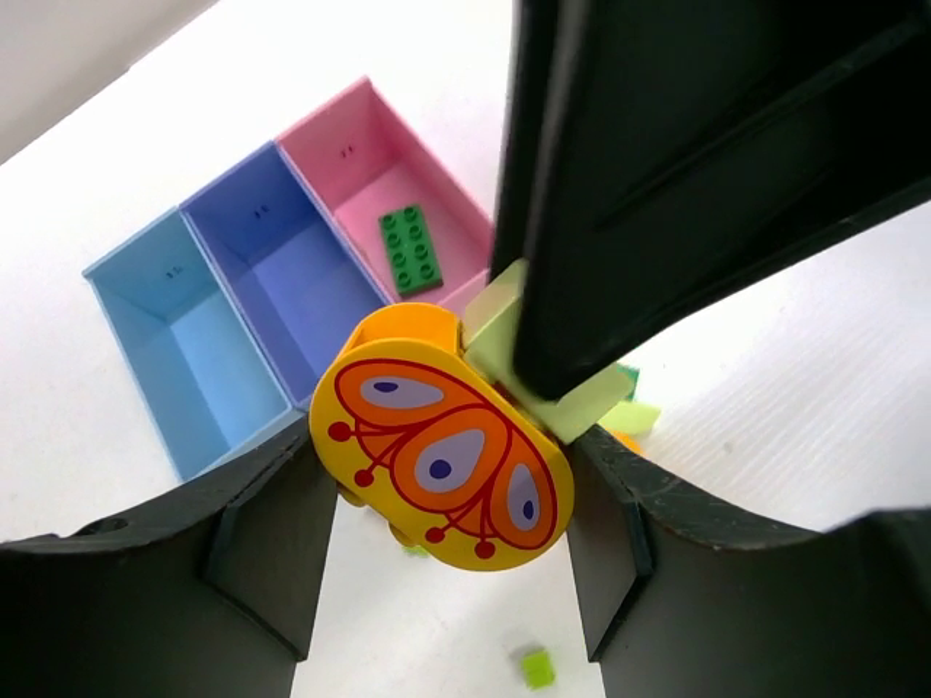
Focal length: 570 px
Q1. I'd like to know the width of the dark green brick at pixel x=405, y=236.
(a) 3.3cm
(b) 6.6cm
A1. a

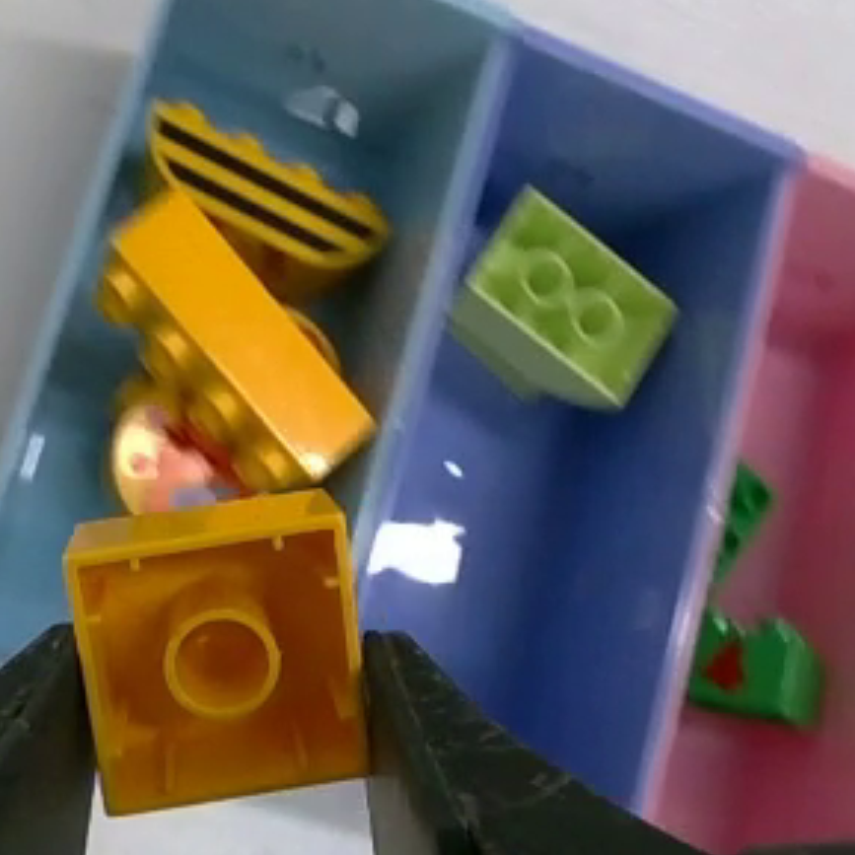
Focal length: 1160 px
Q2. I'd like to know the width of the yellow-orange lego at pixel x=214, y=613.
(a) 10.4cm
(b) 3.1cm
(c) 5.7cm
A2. b

